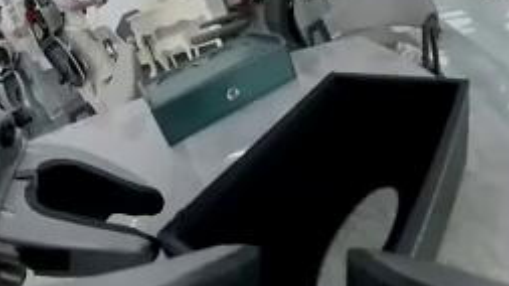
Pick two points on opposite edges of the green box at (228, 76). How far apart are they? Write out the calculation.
Real size ≈ 23.5 cm
Endpoints: (156, 116), (285, 46)
Size in pixels = √((285 − 156)² + (116 − 46)²) = 147 px
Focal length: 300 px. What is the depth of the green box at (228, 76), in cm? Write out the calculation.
Distance from the camera = focal length × real size / size in pixels = 300 × 23.5 / 147 = 48.0 cm
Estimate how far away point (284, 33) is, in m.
1.39
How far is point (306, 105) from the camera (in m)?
0.26
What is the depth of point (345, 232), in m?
0.24
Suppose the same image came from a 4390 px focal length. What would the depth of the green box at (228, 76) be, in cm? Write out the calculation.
Distance from the camera = focal length × real size / size in pixels = 4390 × 23.5 / 147 = 701.8 cm
